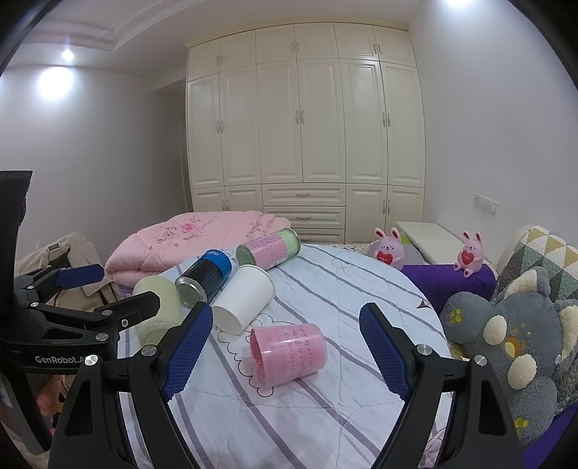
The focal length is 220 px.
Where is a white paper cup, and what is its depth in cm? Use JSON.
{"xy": [249, 289], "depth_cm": 30.0}
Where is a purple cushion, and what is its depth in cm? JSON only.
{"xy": [438, 282], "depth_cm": 62.2}
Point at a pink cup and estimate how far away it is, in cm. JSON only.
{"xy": [285, 354], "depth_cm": 19.4}
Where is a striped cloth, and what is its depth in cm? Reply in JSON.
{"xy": [334, 417], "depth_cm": 16.2}
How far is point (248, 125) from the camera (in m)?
1.88
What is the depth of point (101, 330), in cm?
8.2
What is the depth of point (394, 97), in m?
1.52
